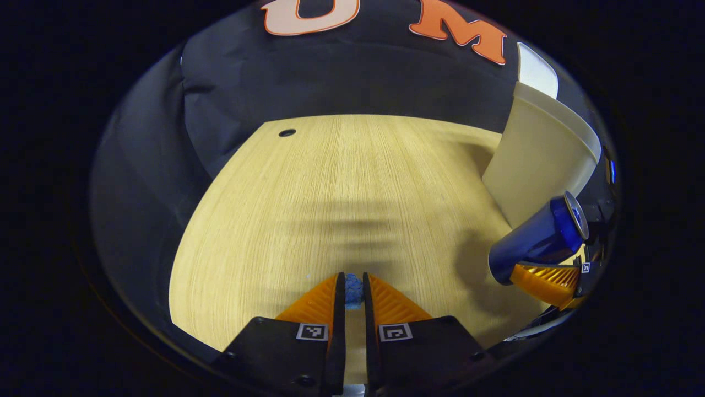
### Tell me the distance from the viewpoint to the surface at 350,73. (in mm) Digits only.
396

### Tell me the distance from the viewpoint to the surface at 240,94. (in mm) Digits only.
397

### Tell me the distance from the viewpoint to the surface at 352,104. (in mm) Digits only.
510

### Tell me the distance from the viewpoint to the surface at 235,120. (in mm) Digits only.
492

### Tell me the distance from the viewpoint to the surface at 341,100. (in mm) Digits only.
493

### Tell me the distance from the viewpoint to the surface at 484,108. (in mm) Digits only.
461

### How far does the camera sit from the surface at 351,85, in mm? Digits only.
439

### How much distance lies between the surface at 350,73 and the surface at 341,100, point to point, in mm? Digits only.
116

